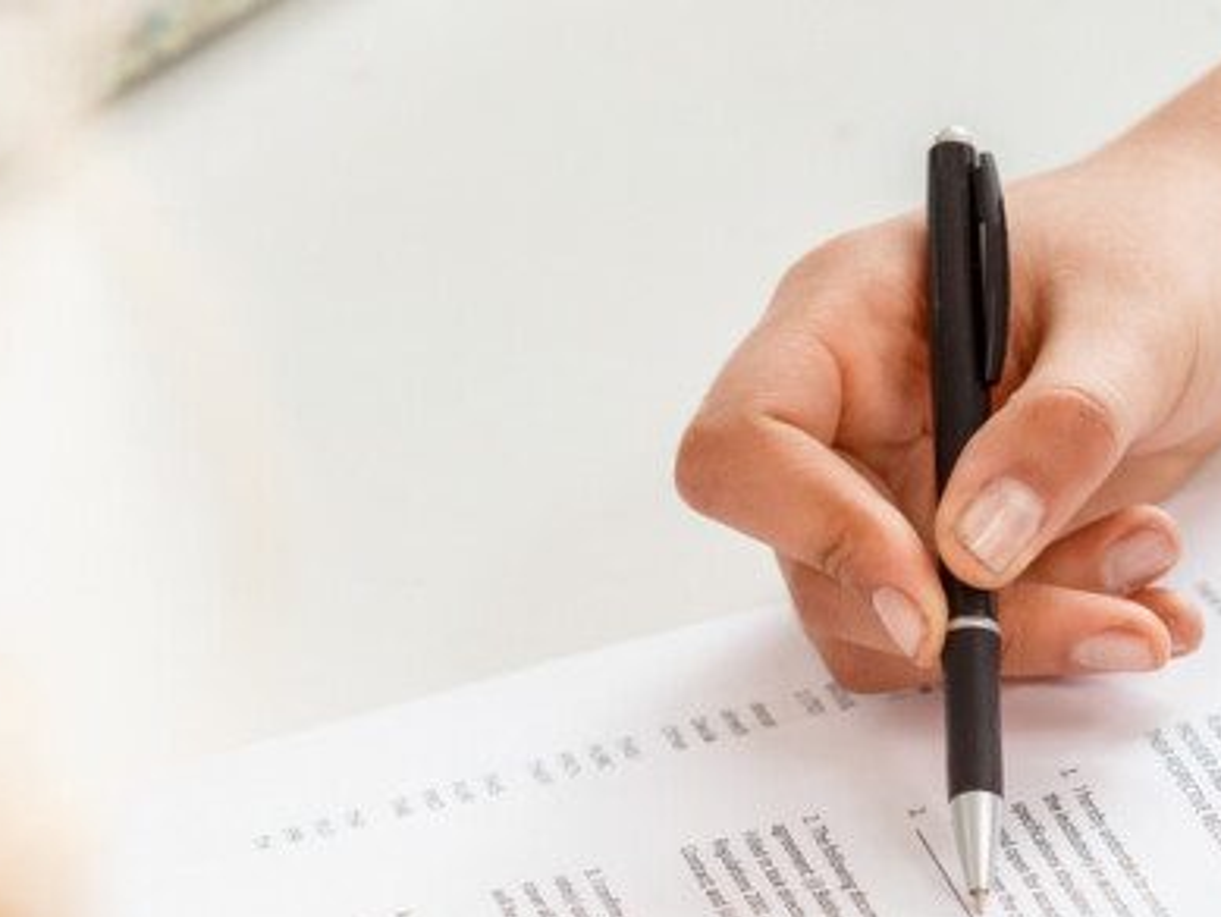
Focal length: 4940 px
Width-wise, the pen clip comes in at 0.5 centimetres.
The longest visible dimension of the black ballpoint pen at 952,431 is 13.6 centimetres.
The estimated depth of the black ballpoint pen at 952,431 from the camera is 85.4 centimetres.
Taking its longest dimension, the pen clip measures about 4.0 centimetres.
